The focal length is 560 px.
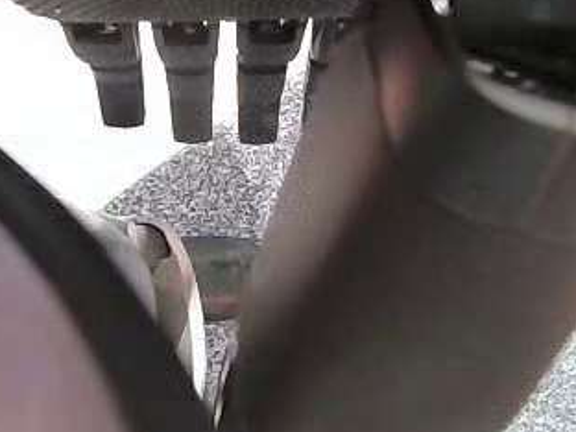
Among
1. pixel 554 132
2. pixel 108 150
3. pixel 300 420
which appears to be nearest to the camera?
pixel 554 132

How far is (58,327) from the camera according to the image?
0.257 ft

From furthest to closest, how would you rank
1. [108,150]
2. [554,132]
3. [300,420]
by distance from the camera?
[108,150] > [300,420] > [554,132]

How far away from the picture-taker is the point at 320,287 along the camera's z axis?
7.4cm

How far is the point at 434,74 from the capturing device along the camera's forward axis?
5.8 centimetres

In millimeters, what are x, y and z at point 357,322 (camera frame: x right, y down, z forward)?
(8, 13, 73)

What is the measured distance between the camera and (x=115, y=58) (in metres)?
0.13

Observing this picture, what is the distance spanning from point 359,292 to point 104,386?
3.9cm

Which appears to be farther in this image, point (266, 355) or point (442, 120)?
point (266, 355)

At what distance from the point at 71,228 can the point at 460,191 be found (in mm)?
53

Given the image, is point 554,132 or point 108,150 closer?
point 554,132

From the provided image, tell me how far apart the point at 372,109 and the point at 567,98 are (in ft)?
0.06

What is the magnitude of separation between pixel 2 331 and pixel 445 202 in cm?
5.8

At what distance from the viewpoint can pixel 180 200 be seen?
0.49 m

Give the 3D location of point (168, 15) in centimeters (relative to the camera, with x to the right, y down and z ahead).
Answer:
(-1.6, -2.8, 7.3)

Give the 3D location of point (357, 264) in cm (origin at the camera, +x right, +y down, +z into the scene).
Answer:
(0.8, 0.6, 7.0)

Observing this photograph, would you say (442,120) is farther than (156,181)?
No

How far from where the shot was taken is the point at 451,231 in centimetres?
6.5

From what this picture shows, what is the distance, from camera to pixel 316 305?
0.07m

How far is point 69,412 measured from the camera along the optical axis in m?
0.08

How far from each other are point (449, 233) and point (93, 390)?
5.5 cm

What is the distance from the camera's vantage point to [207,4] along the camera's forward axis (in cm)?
6.8
